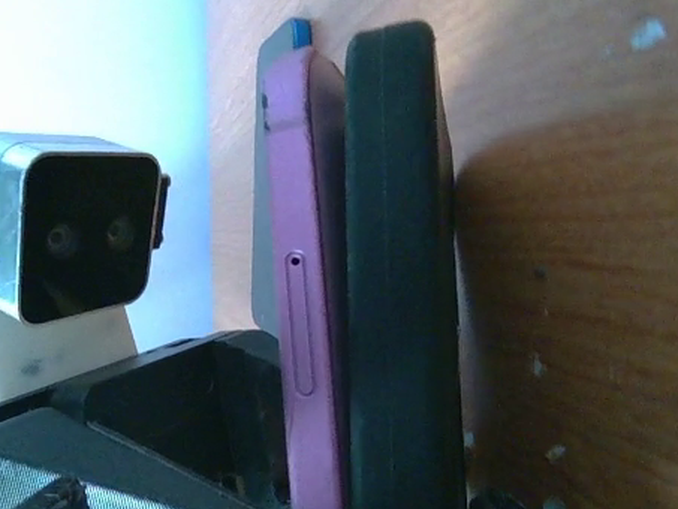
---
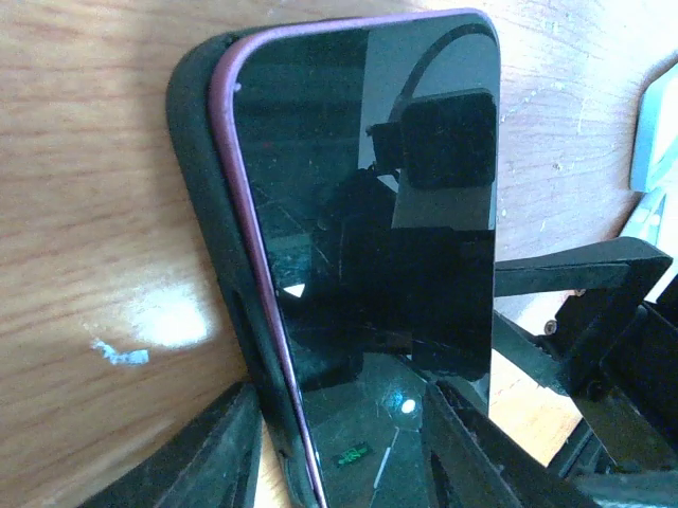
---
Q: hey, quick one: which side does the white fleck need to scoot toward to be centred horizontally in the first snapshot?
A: left
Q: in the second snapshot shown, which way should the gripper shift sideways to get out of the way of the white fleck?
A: right
